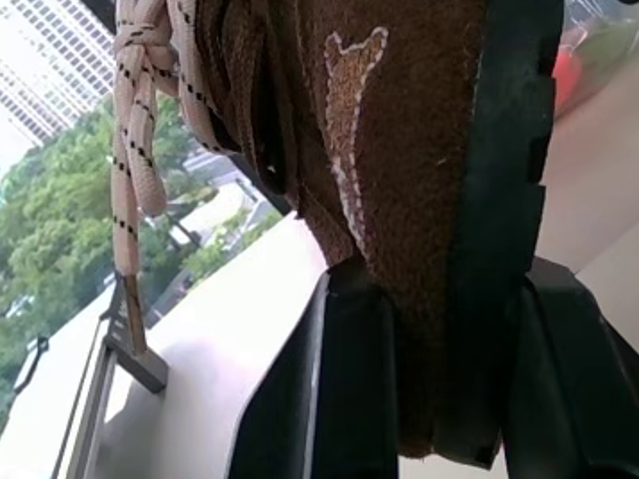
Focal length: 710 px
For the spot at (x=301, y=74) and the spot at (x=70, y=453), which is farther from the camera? the spot at (x=70, y=453)
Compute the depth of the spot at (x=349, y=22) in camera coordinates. 86 mm
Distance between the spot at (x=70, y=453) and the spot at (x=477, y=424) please 388 mm
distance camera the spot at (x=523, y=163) 74 mm
